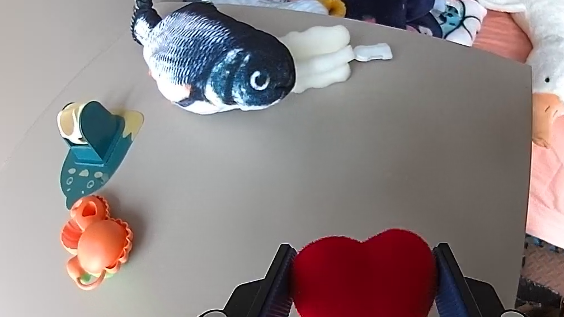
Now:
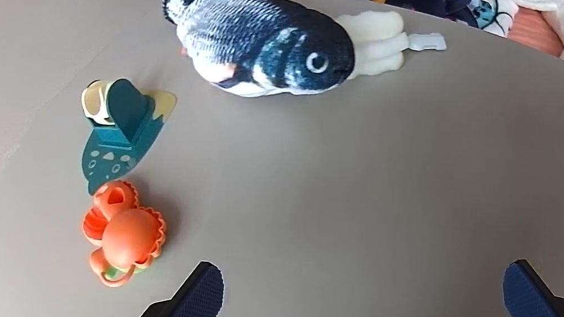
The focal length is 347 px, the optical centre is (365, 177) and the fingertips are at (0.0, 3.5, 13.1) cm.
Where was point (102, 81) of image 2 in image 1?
[75, 104]
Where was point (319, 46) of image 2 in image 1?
[262, 65]
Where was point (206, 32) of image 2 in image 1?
[165, 55]
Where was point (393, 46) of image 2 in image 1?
[338, 59]
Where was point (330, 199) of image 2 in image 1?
[277, 207]
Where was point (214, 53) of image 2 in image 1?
[172, 74]
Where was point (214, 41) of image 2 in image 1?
[172, 63]
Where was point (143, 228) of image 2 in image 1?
[113, 237]
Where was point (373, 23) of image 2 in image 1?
[318, 38]
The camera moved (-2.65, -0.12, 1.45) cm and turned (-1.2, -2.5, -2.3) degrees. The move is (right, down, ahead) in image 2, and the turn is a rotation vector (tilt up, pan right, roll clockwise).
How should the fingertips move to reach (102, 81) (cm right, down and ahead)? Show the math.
Match in image 1: (75, 104)
Lens distortion: too large to triangulate
Estimated depth ≈ 19.7 cm
Right of the camera ≈ -19.8 cm
Down from the camera ≈ -7.2 cm
From the fingertips = (right, down, depth) - fingertips = (-19.8, -7.2, 19.7) - (0.0, 3.5, 13.1) = (-19.8, -10.7, 6.6) cm
Between the fingers? no
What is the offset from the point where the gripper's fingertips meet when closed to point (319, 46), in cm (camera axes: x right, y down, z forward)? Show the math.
Match in image 1: (262, 65)
Lens distortion: too large to triangulate
Estimated depth ≈ 18.8 cm
Right of the camera ≈ -2.7 cm
Down from the camera ≈ -7.5 cm
From the fingertips = (right, down, depth) - fingertips = (-2.7, -7.5, 18.8) - (0.0, 3.5, 13.1) = (-2.7, -11.0, 5.7) cm
Between the fingers? no
